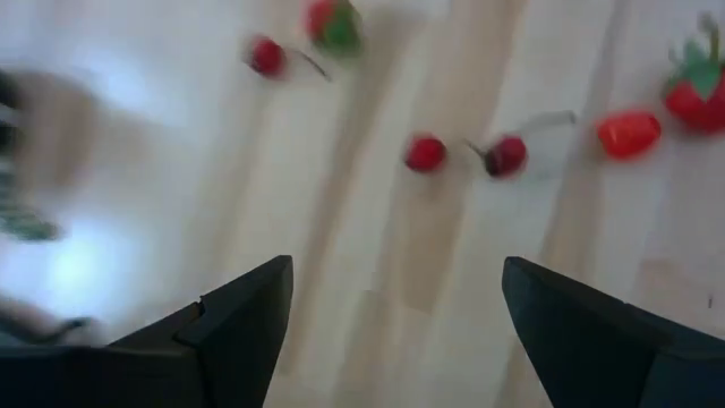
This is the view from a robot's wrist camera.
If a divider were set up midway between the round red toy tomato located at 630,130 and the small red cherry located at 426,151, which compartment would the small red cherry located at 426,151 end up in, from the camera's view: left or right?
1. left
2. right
1.
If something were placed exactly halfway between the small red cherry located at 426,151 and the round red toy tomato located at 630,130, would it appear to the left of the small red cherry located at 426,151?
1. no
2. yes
1.
